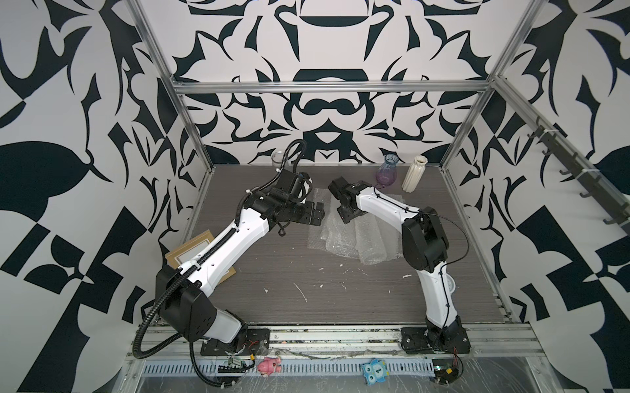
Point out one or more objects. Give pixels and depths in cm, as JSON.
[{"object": "left bubble-wrapped roll", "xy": [368, 246], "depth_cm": 86.5}, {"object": "purple blue glass vase", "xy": [388, 171], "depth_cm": 107.3}, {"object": "white ribbed ceramic vase", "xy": [416, 171], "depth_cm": 101.8}]
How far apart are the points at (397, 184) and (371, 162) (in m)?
0.20
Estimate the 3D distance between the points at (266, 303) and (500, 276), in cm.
85.4
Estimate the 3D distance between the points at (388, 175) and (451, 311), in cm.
58.3
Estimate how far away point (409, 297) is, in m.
0.85
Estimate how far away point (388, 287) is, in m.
0.87
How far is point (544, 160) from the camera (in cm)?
73.6
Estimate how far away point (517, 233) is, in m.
0.83
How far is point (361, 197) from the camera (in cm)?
69.7
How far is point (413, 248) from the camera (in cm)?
56.4
